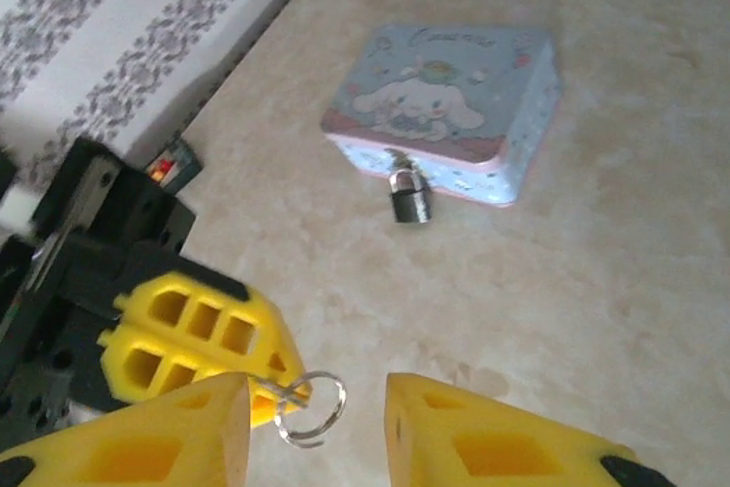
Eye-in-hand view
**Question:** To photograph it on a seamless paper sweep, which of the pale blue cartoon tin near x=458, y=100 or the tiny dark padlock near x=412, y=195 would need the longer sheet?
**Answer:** the pale blue cartoon tin

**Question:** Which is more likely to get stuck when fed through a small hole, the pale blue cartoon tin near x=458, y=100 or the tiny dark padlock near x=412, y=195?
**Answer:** the pale blue cartoon tin

